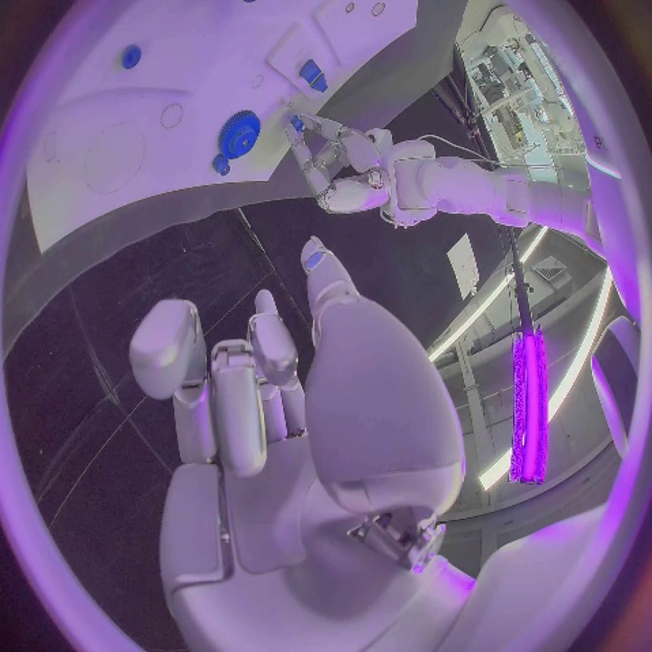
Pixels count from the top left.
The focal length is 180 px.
> Guess how far the surface at <233, 131> is from the lens. (Unit: inches)
6.2
> what's the real distance the surface at <385, 285> to the surface at <223, 297>
(Unit: inches)
32.0
> How far is the surface at <233, 131> from the surface at <449, 353>? (Unit: inches)
124.0
> I'm trying to figure out if the surface at <368, 252> or the surface at <223, 297> is closer to the camera. Which?
surface at <223, 297>
> I'd like to know the distance between the surface at <411, 267> and the surface at <458, 345>. (Unit: inches)
78.7
> Identify whichever of the surface at <458, 345> and the surface at <385, 285> lies farther from the camera.
surface at <458, 345>
> Now determine: the surface at <411, 267> or the surface at <449, 353>, which is farther from the camera?
surface at <449, 353>
